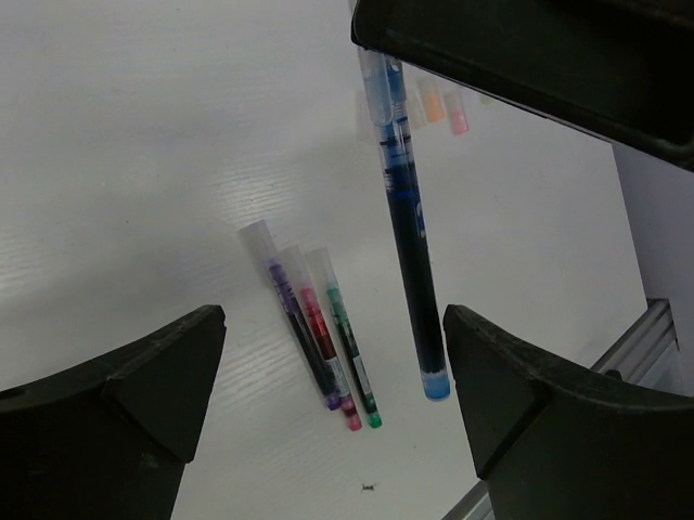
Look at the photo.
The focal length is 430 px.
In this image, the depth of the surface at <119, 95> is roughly 24 cm.
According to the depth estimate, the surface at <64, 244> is 22 cm from the camera.
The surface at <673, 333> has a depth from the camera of 66 cm.
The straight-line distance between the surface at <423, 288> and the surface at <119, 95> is 21 cm.
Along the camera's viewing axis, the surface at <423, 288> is 13 cm out.
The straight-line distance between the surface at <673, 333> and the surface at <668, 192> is 23 cm.
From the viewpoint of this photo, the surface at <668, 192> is 59 cm away.
